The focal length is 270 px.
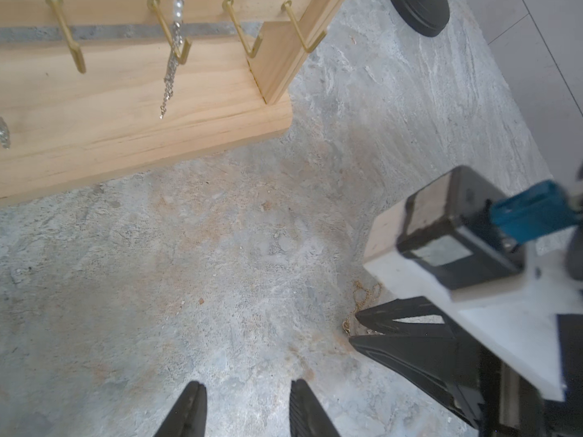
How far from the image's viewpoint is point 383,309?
8.49 inches

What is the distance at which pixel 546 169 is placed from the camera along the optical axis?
53.7cm

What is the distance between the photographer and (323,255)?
0.779 feet

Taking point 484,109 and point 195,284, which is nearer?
point 195,284

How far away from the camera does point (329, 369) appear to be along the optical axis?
8.23 inches

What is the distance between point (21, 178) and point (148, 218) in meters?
0.069

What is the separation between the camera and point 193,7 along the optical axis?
0.131 m

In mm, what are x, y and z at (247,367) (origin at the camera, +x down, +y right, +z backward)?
(93, -30, -176)

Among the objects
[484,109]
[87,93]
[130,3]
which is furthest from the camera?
[484,109]

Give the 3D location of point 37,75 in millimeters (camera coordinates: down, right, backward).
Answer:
(-82, -154, -149)

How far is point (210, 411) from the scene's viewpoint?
157 mm

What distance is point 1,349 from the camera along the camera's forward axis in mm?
113

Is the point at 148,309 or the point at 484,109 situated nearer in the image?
the point at 148,309

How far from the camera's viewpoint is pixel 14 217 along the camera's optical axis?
5.10 inches

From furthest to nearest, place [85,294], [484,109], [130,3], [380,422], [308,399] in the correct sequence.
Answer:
[484,109], [380,422], [85,294], [130,3], [308,399]

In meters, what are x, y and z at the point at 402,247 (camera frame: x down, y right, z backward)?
(0.012, 0.044, -0.123)

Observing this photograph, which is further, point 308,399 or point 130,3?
point 130,3

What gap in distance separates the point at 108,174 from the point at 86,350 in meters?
0.098

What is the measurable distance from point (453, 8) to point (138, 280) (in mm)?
617

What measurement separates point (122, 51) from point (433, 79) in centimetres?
39.5

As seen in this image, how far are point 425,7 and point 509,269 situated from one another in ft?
1.450

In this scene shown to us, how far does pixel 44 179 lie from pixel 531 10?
28.91 inches

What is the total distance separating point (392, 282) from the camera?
0.137 meters
